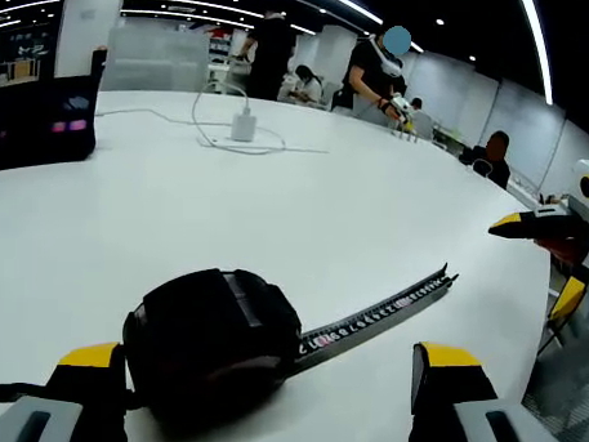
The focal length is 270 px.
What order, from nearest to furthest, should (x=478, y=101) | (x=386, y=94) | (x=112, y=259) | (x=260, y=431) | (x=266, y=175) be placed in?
(x=260, y=431)
(x=112, y=259)
(x=266, y=175)
(x=386, y=94)
(x=478, y=101)

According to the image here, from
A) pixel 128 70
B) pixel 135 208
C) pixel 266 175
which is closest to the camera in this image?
pixel 135 208

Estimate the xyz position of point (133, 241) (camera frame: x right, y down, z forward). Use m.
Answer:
(-0.151, 0.019, 0.224)

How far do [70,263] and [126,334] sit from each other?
14.2 centimetres

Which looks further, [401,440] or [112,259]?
[112,259]

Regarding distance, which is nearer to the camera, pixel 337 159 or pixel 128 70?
pixel 337 159

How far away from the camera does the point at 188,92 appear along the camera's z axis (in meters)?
1.003

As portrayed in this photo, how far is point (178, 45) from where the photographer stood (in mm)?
887

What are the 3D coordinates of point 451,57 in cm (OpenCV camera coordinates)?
(367.2, -371.8, 466.1)

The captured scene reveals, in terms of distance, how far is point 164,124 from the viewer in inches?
20.84

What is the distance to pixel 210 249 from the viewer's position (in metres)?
0.250

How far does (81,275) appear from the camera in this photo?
171 mm

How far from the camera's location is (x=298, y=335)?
0.122 metres

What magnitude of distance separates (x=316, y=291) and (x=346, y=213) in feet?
0.585

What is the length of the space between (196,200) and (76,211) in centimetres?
14.7

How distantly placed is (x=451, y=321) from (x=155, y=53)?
1.230 metres

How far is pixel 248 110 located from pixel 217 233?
0.337 m

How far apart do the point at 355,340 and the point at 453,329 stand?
0.434 ft

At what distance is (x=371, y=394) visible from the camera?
6.45 inches

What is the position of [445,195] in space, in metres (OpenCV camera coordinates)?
(0.419, -0.071, 0.674)

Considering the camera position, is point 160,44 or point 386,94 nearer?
point 160,44

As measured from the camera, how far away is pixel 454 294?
0.297 m

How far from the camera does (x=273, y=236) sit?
0.975 feet
